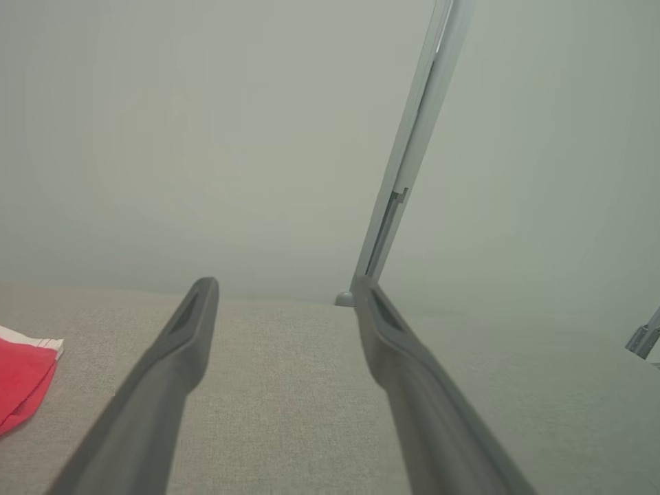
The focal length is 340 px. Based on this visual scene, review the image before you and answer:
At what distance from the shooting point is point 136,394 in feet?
0.205

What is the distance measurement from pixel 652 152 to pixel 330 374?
3.342ft

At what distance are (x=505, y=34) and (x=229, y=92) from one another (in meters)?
0.533

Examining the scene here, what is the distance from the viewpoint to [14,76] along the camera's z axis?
0.478 meters

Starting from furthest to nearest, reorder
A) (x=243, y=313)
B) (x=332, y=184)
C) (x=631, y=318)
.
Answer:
1. (x=631, y=318)
2. (x=332, y=184)
3. (x=243, y=313)

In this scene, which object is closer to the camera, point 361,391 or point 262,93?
point 361,391

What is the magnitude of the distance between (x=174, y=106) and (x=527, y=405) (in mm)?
672

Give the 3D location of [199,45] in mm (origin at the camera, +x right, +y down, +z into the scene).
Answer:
(-217, -337, 546)

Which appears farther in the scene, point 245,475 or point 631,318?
point 631,318

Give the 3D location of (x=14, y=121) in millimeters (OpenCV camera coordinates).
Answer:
(-525, -214, 499)

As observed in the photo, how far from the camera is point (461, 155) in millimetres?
760

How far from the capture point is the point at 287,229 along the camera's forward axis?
714 millimetres

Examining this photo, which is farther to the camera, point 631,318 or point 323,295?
point 631,318

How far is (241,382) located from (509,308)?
2.923 ft

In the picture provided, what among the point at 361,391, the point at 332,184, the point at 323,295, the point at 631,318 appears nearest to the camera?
the point at 361,391

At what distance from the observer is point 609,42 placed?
0.731 m

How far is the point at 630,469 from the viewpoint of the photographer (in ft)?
1.081

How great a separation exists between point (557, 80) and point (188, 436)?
2.972ft

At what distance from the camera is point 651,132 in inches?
33.56

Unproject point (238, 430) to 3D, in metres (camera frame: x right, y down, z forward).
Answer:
(-0.072, 0.146, 0.254)

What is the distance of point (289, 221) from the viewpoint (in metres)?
0.708

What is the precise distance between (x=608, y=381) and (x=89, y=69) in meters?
0.916

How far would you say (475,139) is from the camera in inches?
29.63
